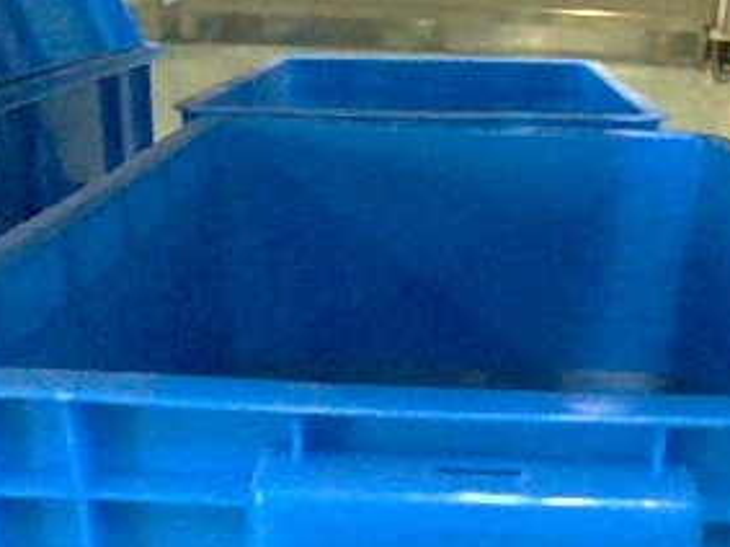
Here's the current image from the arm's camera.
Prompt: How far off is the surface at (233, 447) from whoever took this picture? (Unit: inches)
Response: Roughly 9.3 inches from the viewpoint.

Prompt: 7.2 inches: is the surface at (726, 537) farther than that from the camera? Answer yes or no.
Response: yes

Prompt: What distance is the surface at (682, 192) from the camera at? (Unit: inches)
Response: I'd say 24.3 inches.

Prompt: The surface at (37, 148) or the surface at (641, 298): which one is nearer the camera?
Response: The surface at (641, 298) is closest.

